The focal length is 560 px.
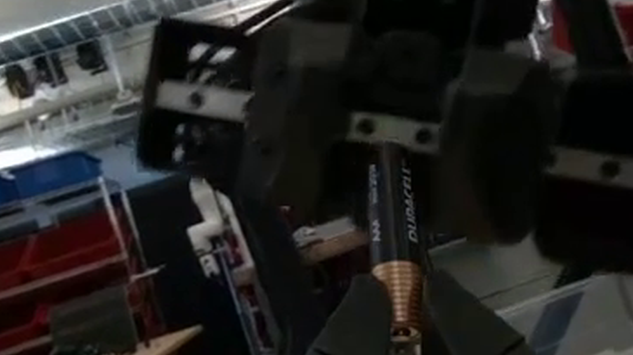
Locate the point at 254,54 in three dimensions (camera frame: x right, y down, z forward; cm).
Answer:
(-2.3, -4.6, 21.4)

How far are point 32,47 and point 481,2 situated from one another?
4012 mm

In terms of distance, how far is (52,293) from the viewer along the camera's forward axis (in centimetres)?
308.6

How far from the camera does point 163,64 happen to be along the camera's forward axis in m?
0.214

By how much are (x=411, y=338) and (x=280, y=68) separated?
0.121 m

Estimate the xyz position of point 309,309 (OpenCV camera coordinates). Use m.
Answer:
(-0.006, 0.124, 0.522)

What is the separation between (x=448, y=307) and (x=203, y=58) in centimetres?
15.8

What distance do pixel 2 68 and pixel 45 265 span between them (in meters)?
1.646

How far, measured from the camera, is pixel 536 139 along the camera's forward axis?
16.9cm

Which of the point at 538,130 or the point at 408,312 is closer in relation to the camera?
the point at 408,312

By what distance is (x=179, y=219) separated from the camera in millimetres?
3450

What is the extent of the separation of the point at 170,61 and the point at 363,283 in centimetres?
14.6

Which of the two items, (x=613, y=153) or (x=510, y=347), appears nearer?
(x=510, y=347)

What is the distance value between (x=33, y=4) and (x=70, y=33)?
27.7cm

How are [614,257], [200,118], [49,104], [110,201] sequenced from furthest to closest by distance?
1. [49,104]
2. [110,201]
3. [200,118]
4. [614,257]

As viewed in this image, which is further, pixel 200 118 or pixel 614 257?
pixel 200 118

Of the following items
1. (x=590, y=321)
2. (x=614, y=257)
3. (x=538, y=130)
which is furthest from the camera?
(x=590, y=321)

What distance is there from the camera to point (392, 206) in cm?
11.8

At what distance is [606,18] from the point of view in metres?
0.523

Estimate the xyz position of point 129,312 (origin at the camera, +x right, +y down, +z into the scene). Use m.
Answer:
(-0.949, 0.688, 2.834)

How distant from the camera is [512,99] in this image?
0.164 m

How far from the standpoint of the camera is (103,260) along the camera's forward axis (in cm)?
313.3

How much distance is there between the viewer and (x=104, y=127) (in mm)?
4160
